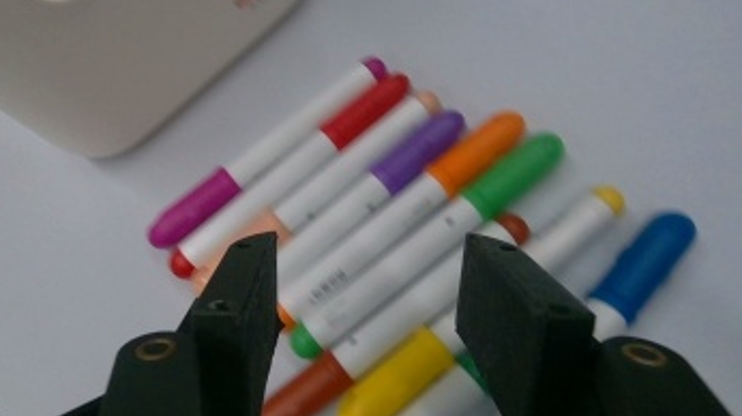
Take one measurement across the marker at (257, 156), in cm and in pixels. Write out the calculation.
Real size: about 13.6 cm
Endpoints: (150, 242), (380, 60)
Size in pixels = sqrt((380 - 150)^2 + (242 - 60)^2) = 293 px
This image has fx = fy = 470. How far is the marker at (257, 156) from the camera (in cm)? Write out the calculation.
Distance = focal length * real size / size in pixels = 470 * 13.6 / 293 = 21.8 cm
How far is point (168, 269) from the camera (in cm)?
21.8
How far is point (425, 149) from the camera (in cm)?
19.8
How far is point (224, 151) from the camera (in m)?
0.234
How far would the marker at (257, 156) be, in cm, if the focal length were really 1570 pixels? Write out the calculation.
Distance = focal length * real size / size in pixels = 1570 * 13.6 / 293 = 72.9 cm
